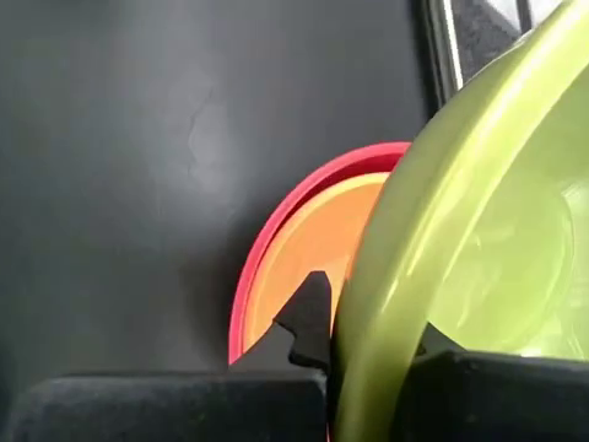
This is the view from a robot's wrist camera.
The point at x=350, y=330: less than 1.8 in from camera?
no
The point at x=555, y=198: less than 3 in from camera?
no
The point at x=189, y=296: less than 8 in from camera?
no
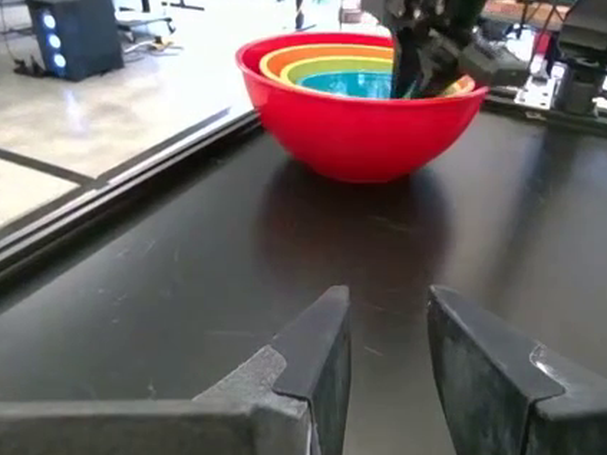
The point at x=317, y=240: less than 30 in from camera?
yes
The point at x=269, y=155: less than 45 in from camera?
yes
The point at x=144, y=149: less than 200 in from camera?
yes
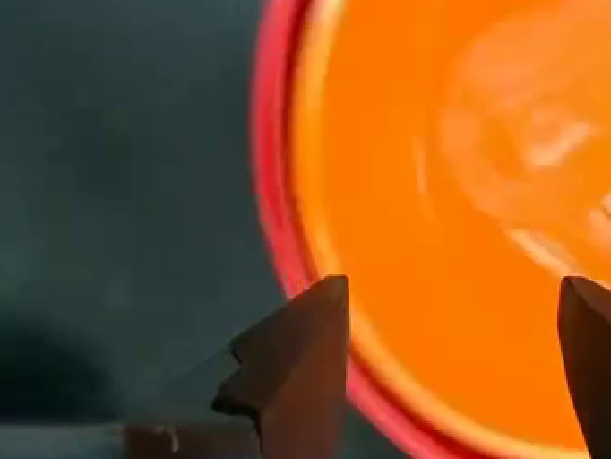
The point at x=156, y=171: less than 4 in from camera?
no
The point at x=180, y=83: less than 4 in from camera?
no
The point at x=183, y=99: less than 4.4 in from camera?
no
